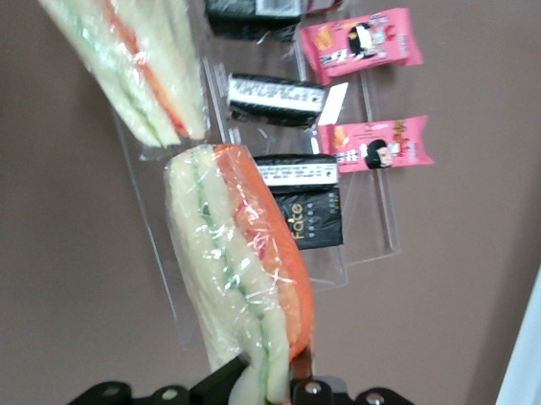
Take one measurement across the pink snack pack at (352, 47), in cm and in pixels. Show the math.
Physical size ≈ 10.9 cm
Edges: (307, 57), (413, 35)
Apparent size = √((413 − 307)² + (57 − 35)²) = 108 px
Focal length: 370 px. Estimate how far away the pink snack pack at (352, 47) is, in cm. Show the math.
Depth = focal length × physical size / apparent size = 370 × 10.9 / 108 = 37.3 cm
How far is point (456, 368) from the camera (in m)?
0.516
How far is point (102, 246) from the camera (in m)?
0.417
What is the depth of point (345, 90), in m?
0.424
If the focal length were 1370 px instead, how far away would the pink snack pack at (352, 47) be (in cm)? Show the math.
Depth = focal length × physical size / apparent size = 1370 × 10.9 / 108 = 138.3 cm
